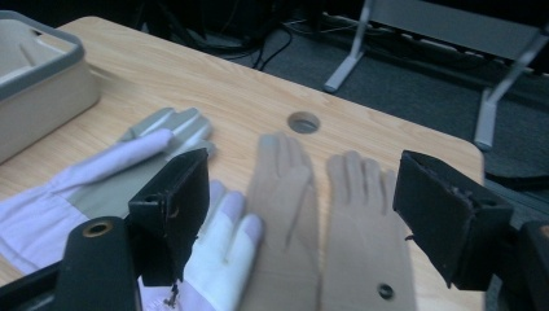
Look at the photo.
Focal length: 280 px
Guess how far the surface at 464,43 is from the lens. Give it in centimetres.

136.4 centimetres

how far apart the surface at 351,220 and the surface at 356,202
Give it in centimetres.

2.4 centimetres

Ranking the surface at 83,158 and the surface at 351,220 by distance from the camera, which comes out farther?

the surface at 83,158

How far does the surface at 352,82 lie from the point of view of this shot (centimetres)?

151.4 centimetres

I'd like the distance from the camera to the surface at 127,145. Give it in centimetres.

30.6 centimetres

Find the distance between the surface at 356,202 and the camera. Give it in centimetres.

32.0 centimetres

